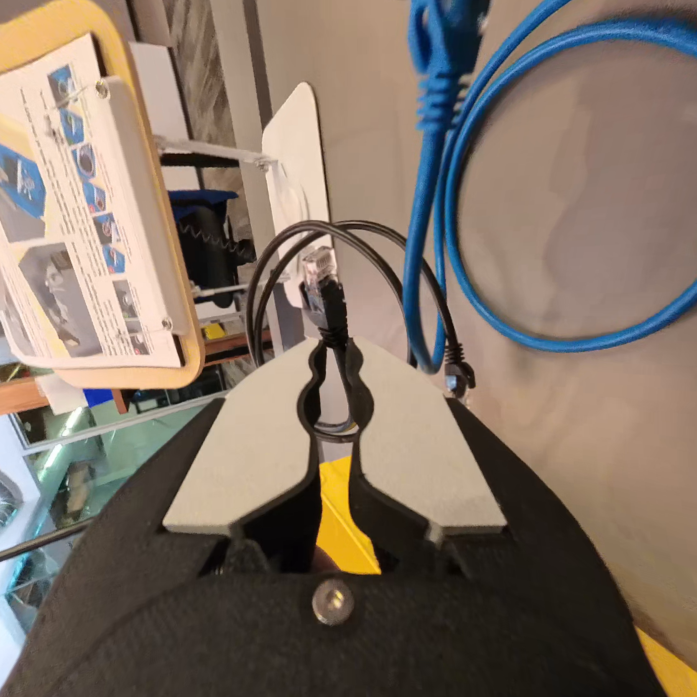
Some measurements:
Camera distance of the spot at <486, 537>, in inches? The distance between the lens and the spot at <486, 537> is 2.4 inches.
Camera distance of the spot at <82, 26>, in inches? The distance between the lens and the spot at <82, 26> is 11.1 inches.
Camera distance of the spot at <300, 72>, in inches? The distance between the lens and the spot at <300, 72> is 13.7 inches.
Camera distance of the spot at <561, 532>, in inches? The distance between the lens and the spot at <561, 532> is 2.4 inches.
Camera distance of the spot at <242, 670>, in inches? The distance between the lens and the spot at <242, 670> is 1.6 inches.
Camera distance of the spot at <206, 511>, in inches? The distance between the lens and the spot at <206, 511> is 2.5 inches.
